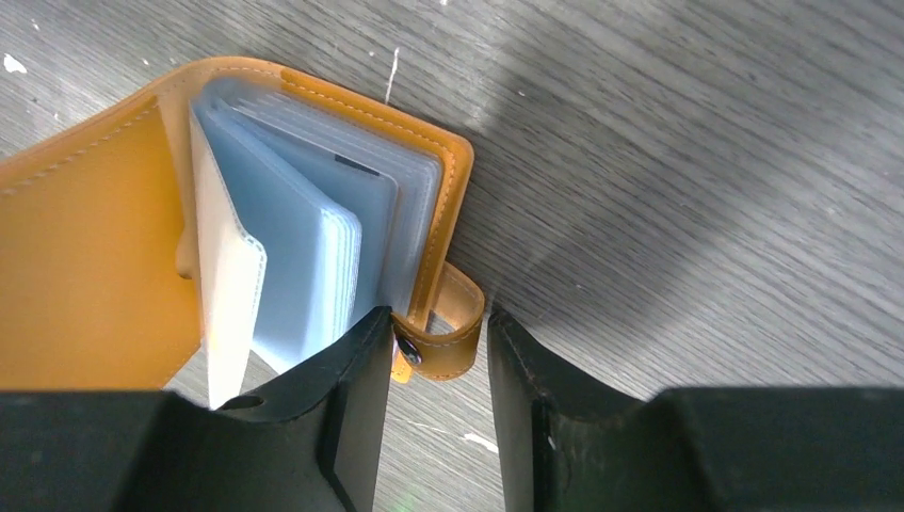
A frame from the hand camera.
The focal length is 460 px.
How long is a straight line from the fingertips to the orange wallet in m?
Roughly 0.090 m.
